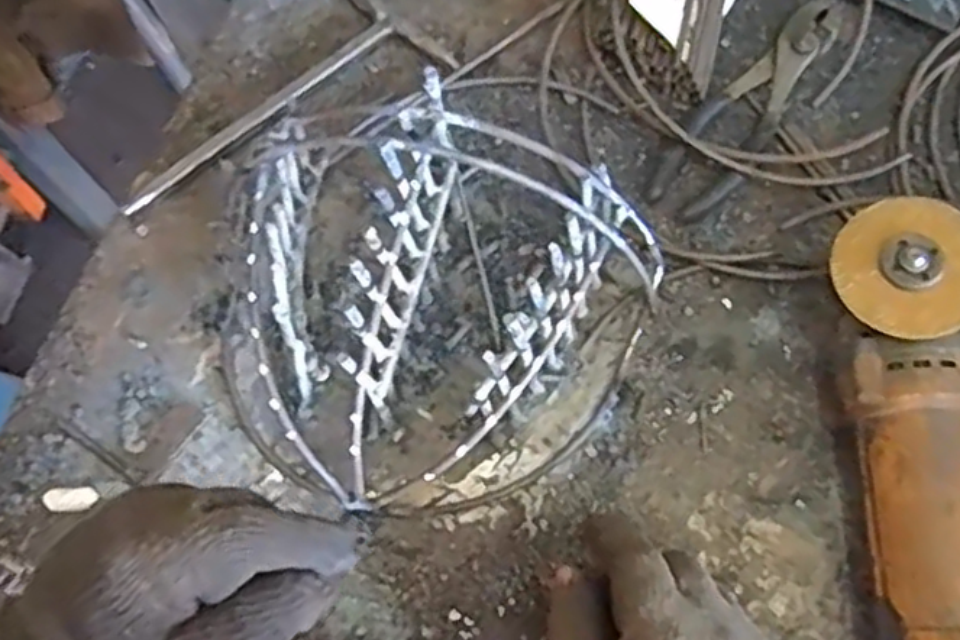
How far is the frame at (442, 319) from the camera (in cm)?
46.8
